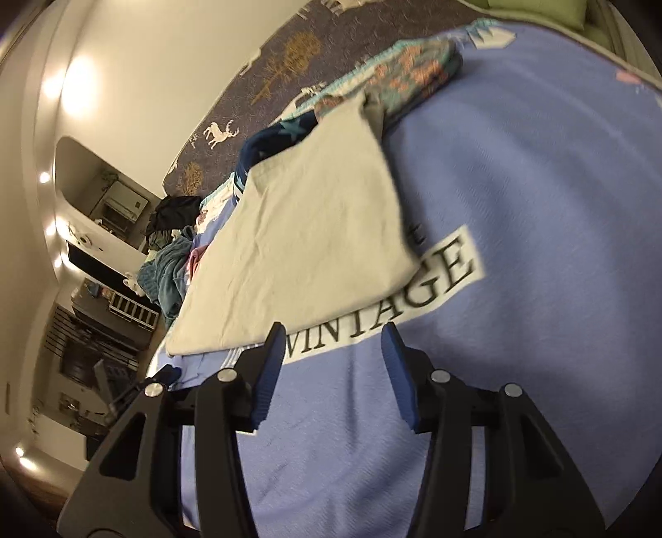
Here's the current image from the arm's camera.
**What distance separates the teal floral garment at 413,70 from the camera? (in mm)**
235 mm

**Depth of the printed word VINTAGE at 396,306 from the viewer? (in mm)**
140 mm

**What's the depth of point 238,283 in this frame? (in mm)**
307 mm

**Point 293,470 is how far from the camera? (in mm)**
120 mm

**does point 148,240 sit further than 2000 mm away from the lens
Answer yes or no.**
no

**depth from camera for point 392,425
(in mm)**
103 mm

